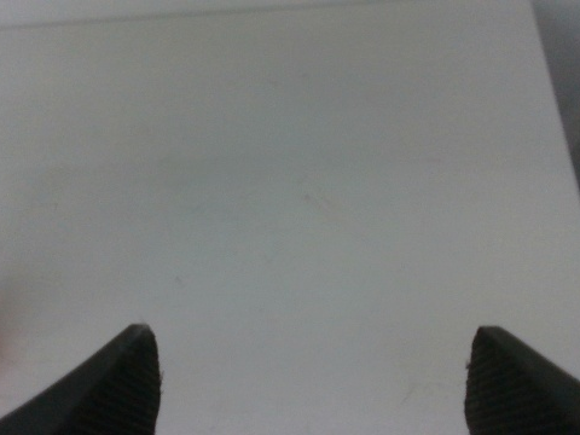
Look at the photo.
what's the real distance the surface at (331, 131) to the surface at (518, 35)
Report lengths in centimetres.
21.5 cm
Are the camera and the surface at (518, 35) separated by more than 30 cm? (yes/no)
yes
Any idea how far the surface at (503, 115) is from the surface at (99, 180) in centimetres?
37.7 cm
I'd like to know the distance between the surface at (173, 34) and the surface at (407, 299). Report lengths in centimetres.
36.4 cm
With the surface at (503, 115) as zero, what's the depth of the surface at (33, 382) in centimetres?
-8.5 cm
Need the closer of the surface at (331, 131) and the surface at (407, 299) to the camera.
the surface at (407, 299)
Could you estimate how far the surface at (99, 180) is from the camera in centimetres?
50.2 cm
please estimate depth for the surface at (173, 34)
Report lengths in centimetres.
57.5 cm
